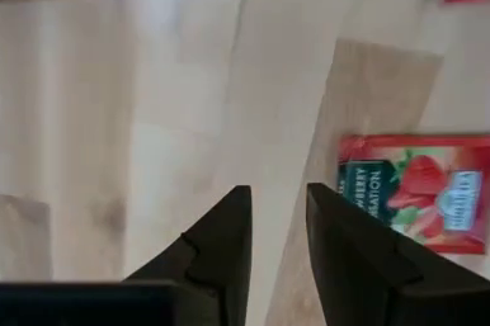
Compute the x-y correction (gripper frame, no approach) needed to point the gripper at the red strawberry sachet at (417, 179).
0.073m right / 0.033m down

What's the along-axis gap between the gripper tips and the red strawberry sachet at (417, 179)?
0.082m

